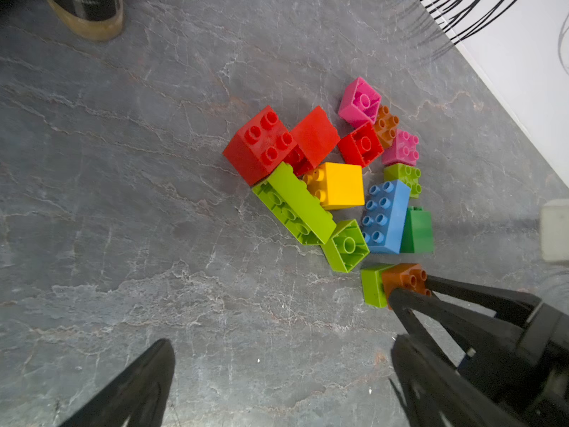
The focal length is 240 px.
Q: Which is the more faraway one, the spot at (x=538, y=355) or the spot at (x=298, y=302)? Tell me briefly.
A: The spot at (x=298, y=302), by depth.
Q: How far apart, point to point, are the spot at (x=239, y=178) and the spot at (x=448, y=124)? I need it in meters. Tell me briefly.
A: They're about 0.322 m apart.
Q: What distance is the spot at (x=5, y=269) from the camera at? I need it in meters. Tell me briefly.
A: Depth: 0.121 m.
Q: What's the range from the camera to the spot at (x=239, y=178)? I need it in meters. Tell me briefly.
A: I'd say 0.186 m.
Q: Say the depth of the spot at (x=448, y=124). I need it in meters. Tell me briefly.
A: Around 0.341 m.
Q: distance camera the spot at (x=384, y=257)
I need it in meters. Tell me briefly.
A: Maybe 0.255 m.
